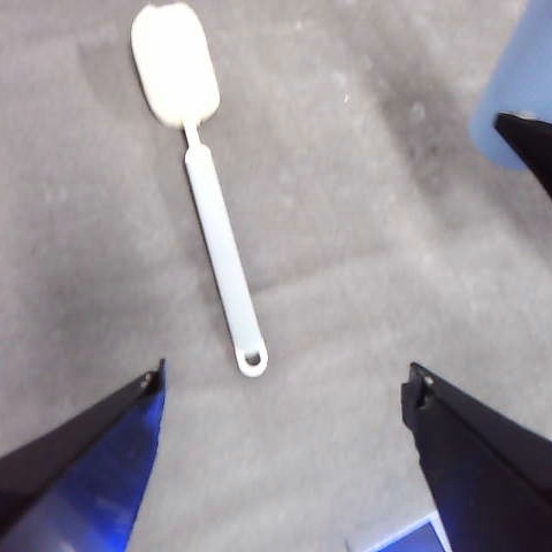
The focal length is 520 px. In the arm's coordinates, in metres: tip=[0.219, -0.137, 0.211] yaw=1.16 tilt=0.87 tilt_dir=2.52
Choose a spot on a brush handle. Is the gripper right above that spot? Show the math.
Brush handle: pixel (251, 353)
Where the gripper would land: (205, 479)
Gap right in the picture ≈ 0.023 m
Gap up in the picture ≈ 0.078 m
Picture right, in the arm's axes = (cos(yaw), sin(yaw)) = (cos(1.16), sin(1.16)) = (0.399, 0.917)
Picture up, in the arm's axes = (-sin(yaw), cos(yaw)) = (-0.917, 0.399)
Move = gap right * picture right + gap up * picture up = 0.023 * (0.399, 0.917) + 0.078 * (-0.917, 0.399) = (-0.062, 0.052) m
Target = tip + move = (0.219, -0.137) + (-0.062, 0.052) = (0.157, -0.085) m
Length of the move = sqrt((-0.062)^2 + 0.052^2) = 0.081 m
Lined up (within 0.02 m)? 0.081 >= 0.02, so no
